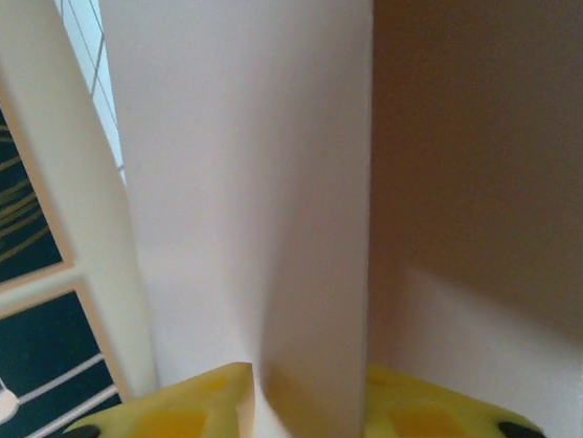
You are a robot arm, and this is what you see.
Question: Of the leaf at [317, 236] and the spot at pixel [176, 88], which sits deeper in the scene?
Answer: The spot at pixel [176, 88].

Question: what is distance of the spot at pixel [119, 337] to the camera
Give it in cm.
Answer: Approximately 61.0 cm.

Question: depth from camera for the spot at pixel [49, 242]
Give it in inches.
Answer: Approximately 22.6 in.

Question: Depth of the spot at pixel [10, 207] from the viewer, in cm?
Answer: Approximately 55.4 cm.

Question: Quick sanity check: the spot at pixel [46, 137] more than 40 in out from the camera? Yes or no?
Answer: No.

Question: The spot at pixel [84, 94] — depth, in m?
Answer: Approximately 0.587 m.

